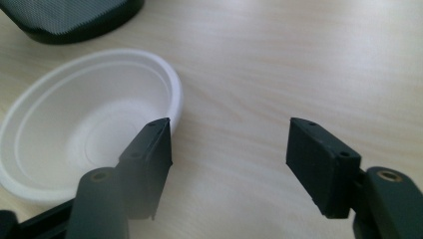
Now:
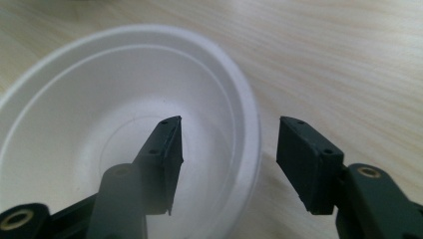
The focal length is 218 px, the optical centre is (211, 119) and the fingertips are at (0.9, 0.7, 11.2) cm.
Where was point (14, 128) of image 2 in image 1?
[19, 134]
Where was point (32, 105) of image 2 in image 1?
[30, 115]
